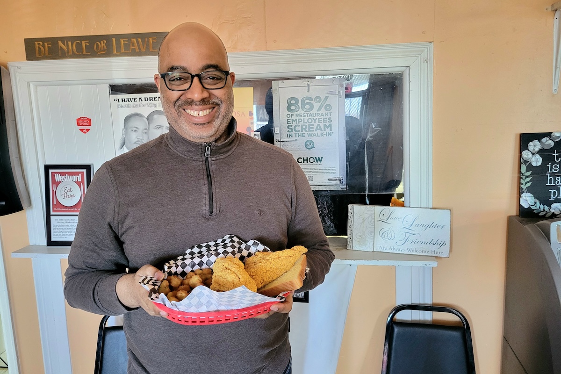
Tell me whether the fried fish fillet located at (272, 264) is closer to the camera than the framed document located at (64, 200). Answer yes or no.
yes

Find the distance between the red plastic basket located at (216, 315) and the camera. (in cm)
74.1 cm

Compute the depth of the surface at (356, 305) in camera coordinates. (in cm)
145.3 cm

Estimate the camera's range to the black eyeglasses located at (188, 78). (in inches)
36.4 in

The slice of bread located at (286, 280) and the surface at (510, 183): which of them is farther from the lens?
the surface at (510, 183)

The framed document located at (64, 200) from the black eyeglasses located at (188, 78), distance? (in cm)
80.7 cm

